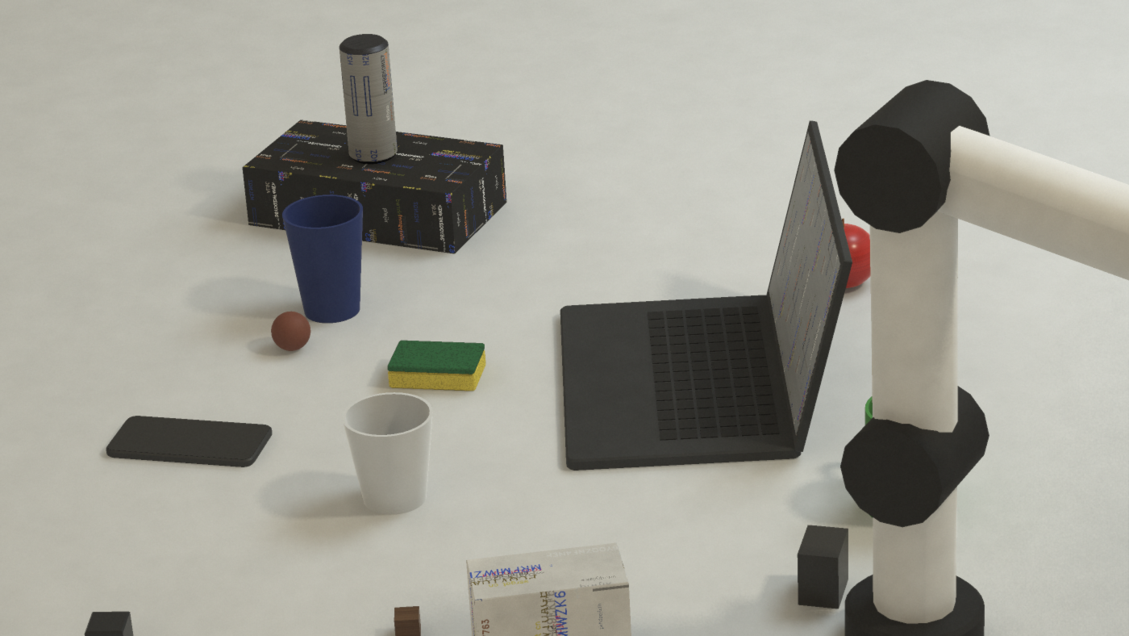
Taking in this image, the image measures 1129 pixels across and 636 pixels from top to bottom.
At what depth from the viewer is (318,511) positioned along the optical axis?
259.2cm

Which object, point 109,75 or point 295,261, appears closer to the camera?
point 295,261

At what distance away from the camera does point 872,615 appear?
7.644 ft

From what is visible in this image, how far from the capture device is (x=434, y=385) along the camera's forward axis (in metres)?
2.785

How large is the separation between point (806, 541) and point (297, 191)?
915mm

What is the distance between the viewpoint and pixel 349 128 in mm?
3098

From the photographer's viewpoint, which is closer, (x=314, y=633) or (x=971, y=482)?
(x=314, y=633)

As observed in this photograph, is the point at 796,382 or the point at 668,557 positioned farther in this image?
the point at 796,382

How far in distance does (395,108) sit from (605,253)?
1.623 ft

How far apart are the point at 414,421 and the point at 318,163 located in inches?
23.43

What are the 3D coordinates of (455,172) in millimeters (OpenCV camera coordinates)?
(-118, -157, 3078)

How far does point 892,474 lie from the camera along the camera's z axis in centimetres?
224.3

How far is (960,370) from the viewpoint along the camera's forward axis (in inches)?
109.07

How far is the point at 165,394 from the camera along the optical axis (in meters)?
2.809

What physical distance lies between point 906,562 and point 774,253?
78.0 cm

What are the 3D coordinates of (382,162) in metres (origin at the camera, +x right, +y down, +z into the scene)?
(-0.198, -0.169, 3.111)

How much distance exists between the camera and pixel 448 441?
2695 millimetres
